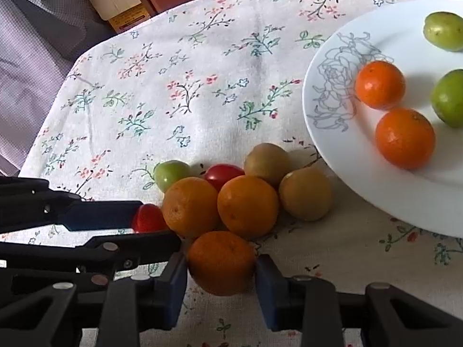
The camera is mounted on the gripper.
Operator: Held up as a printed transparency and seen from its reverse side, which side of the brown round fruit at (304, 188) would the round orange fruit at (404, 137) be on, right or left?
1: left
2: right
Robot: 1
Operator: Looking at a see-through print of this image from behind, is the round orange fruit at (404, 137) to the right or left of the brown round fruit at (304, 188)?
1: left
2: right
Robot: 1
